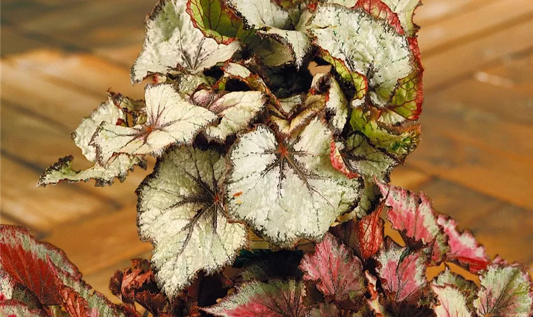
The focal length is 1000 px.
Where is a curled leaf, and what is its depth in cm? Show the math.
Location: (156, 127)
Endpoints: (96, 149), (203, 108)
Apparent span = √((203 − 96)² + (149 − 108)²) = 115 px
Physical span ≈ 10.0 cm
Depth = focal length × physical span / apparent span = 1000 × 10.0 / 115 = 87.0 cm
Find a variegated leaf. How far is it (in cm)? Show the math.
Location: (186, 217)
Endpoints: (185, 146), (189, 283)
Apparent span = √((189 − 185)² + (283 − 146)²) = 137 px
Physical span ≈ 12.4 cm
Depth = focal length × physical span / apparent span = 1000 × 12.4 / 137 = 90.5 cm
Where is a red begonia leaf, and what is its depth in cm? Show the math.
Location: (335, 271)
Endpoints: (315, 246), (358, 303)
Apparent span = √((358 − 315)² + (303 − 246)²) = 71 px
Physical span ≈ 6.5 cm
Depth = focal length × physical span / apparent span = 1000 × 6.5 / 71 = 91.5 cm
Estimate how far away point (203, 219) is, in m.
0.91
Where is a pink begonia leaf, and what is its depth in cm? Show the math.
Location: (415, 218)
Endpoints: (376, 179), (445, 253)
Apparent span = √((445 − 376)² + (253 − 179)²) = 101 px
Physical span ≈ 9.9 cm
Depth = focal length × physical span / apparent span = 1000 × 9.9 / 101 = 98.0 cm
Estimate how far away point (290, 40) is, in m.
0.90
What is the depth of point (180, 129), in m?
0.86
